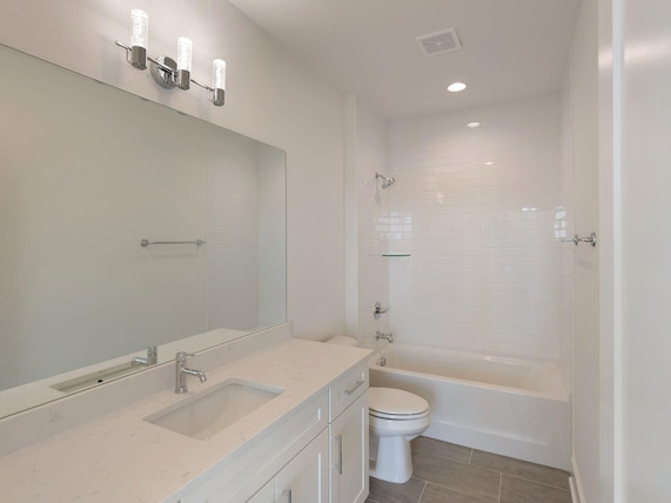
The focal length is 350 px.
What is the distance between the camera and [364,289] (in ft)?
9.79

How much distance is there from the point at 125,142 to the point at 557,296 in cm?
313

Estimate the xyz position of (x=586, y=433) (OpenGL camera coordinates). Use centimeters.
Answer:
(117, -84, -162)

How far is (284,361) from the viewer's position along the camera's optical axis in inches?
65.6

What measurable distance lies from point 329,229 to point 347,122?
36.8 inches

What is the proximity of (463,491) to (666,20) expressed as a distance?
2.27 metres

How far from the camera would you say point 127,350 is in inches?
50.5

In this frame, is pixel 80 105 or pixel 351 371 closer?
pixel 80 105

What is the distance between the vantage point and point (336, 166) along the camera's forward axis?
2.73 meters

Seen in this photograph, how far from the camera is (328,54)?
7.32ft

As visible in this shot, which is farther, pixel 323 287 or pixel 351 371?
pixel 323 287

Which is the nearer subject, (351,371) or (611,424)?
(611,424)

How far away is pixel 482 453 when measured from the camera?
241cm

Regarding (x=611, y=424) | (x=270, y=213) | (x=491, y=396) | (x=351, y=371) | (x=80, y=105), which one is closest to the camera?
(x=611, y=424)

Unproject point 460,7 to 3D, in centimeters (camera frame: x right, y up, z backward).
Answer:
(64, 125, -178)

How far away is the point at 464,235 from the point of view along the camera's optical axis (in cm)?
320

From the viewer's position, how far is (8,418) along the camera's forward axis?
0.92m

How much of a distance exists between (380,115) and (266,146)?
5.55ft

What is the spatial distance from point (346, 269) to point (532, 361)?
1735 mm

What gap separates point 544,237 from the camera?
114 inches

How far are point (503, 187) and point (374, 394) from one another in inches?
81.8

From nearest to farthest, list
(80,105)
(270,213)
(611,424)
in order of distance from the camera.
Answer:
1. (611,424)
2. (80,105)
3. (270,213)

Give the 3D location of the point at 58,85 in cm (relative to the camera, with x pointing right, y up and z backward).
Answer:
(-88, 53, -110)
